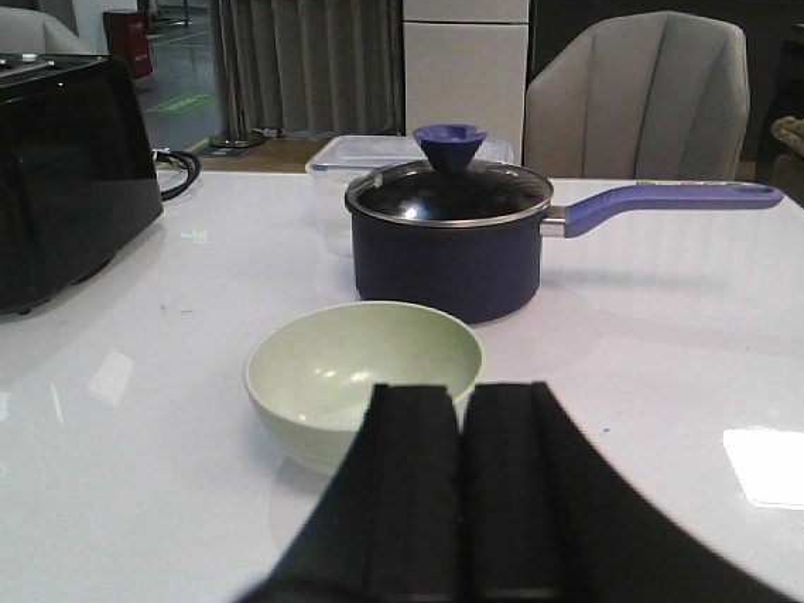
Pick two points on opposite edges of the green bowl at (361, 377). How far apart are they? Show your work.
Real size ≈ 13.5 cm
Edge pixels: (260, 419), (470, 328)
Apparent size = √((470 - 260)² + (419 - 328)²) = 229 px
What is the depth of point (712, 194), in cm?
54.1
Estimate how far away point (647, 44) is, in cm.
158.9
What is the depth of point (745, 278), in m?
0.64
